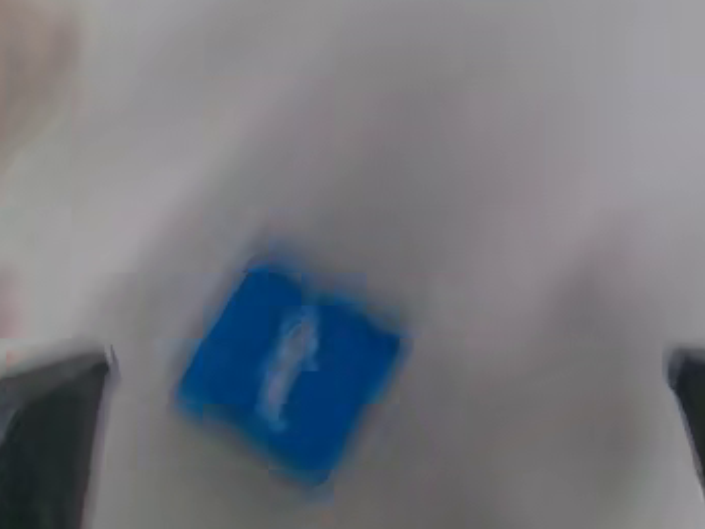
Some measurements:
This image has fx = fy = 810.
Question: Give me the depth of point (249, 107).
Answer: 15.2 centimeters

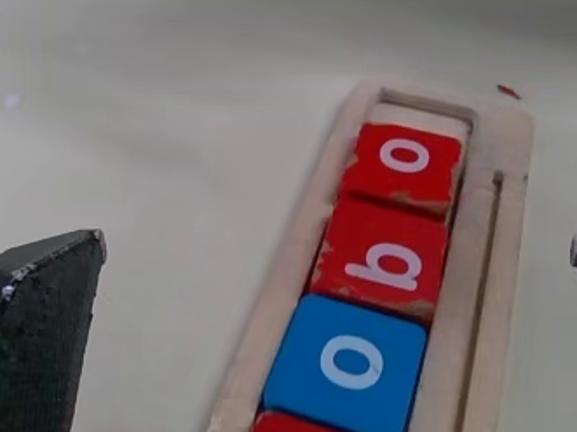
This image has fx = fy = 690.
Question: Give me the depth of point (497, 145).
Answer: 21.2 centimeters

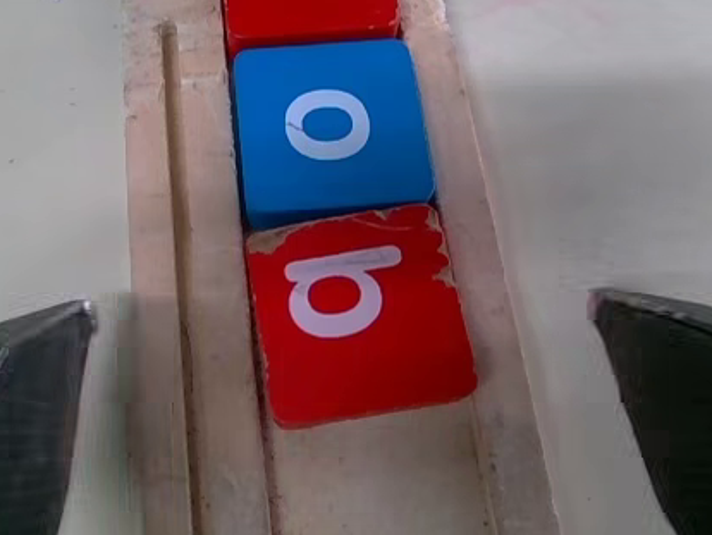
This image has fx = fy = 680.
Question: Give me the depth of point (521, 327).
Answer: 11.3 centimeters

